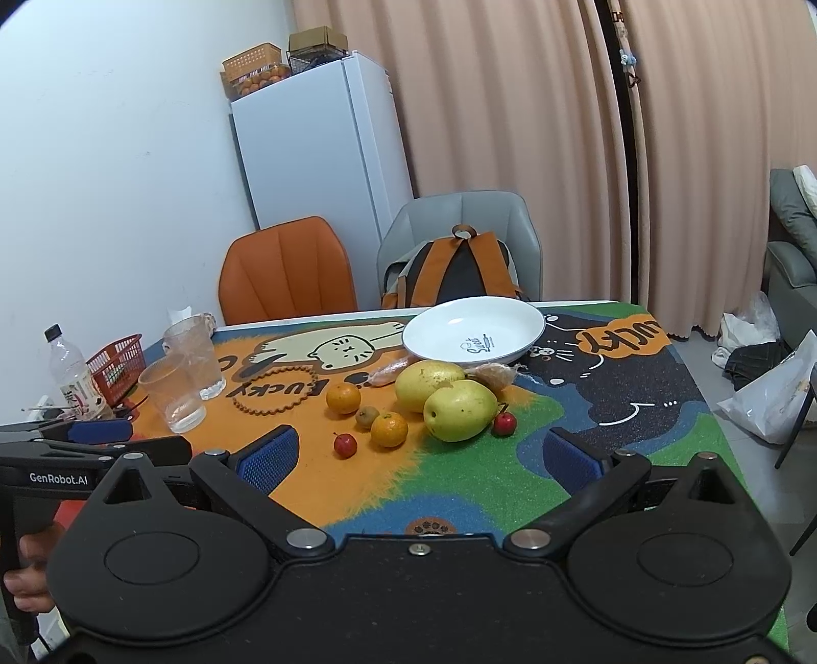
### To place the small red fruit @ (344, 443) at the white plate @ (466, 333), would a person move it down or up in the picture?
Up

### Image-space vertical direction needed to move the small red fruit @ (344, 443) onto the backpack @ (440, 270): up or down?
Up

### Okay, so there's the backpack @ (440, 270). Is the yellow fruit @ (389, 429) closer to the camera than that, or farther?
Closer

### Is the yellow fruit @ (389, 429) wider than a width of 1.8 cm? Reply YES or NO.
YES

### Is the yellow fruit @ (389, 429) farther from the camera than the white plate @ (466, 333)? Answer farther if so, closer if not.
Closer

